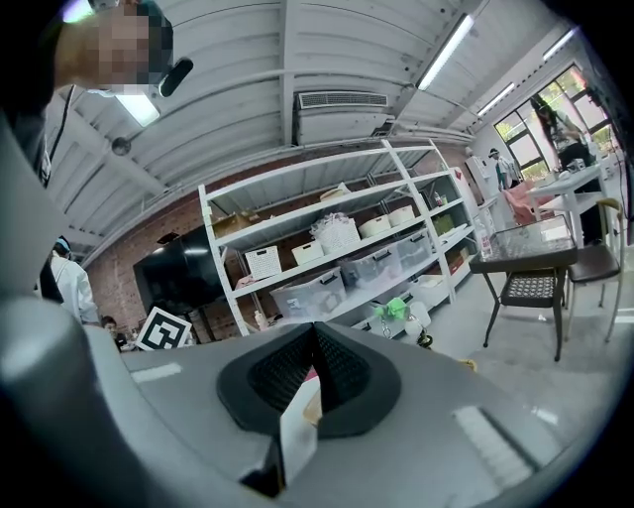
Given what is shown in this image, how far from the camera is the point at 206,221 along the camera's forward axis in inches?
41.01

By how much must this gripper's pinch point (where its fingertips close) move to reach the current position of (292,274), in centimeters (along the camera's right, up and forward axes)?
(-14.9, -12.0, 99.6)

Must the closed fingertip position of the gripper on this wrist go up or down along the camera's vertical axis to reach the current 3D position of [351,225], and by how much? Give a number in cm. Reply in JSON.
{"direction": "up", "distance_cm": 27.1}

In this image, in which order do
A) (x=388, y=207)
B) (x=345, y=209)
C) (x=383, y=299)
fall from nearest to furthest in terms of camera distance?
(x=383, y=299) → (x=345, y=209) → (x=388, y=207)

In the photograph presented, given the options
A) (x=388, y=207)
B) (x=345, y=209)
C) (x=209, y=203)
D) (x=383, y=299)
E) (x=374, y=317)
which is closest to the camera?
(x=374, y=317)

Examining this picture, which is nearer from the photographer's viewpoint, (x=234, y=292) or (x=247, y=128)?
(x=234, y=292)

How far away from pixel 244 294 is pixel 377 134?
9.728ft

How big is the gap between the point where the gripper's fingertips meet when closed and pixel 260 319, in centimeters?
112.7

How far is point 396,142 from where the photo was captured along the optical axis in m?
2.255

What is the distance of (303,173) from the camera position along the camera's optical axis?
1.367 meters

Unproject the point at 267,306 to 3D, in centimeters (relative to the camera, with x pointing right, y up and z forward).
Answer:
(-52.3, -62.8, 162.1)

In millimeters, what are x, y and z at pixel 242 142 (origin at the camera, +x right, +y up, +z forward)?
(-987, 1502, 1694)

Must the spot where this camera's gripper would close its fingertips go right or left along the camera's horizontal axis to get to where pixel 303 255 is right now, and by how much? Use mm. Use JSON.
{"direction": "left", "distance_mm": 75}

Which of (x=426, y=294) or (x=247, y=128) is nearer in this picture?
(x=426, y=294)

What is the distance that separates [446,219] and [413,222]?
3.071 feet

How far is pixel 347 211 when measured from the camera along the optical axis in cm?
172.5

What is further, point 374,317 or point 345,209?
point 345,209

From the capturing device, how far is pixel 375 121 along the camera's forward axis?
1.699m

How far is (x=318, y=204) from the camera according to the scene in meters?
1.193

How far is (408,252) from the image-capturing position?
1.245m

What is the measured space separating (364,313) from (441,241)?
122.5cm

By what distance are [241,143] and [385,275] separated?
94.54 inches

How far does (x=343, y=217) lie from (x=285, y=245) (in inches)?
31.06

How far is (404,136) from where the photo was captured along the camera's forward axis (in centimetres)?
205.9

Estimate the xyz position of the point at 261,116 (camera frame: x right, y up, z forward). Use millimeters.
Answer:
(-650, 1663, 1432)

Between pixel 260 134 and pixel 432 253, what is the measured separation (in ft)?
8.399

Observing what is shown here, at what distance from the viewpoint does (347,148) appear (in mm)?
2047
